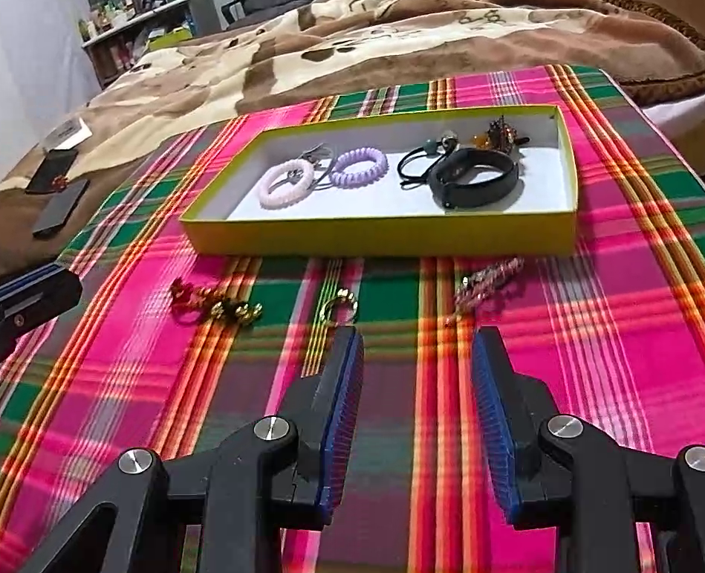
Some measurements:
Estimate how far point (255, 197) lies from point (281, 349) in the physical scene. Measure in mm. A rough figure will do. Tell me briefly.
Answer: ~187 millimeters
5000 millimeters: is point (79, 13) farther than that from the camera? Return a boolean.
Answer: false
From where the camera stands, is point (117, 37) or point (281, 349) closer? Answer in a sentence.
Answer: It's point (281, 349).
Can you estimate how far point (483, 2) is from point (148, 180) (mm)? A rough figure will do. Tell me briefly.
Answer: Close to 1031 millimeters.
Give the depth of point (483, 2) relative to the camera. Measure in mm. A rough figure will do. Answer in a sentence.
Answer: I'd estimate 1036 millimeters.
